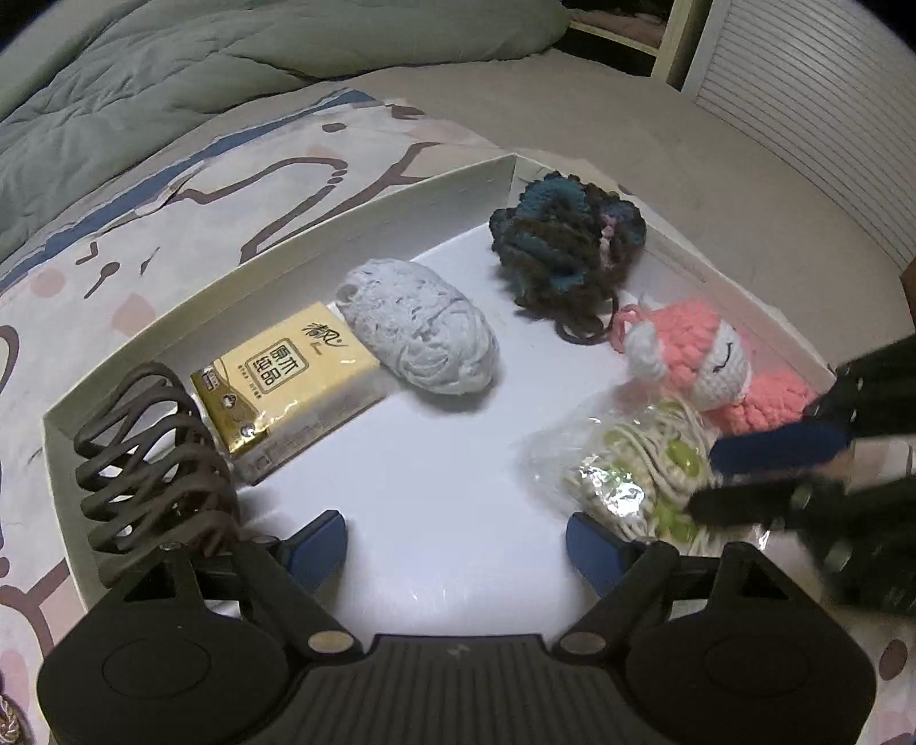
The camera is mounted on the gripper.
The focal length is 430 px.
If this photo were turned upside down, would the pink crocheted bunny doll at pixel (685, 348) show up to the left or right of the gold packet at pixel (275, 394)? Left
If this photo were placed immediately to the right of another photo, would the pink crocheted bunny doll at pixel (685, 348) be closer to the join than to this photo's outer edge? No
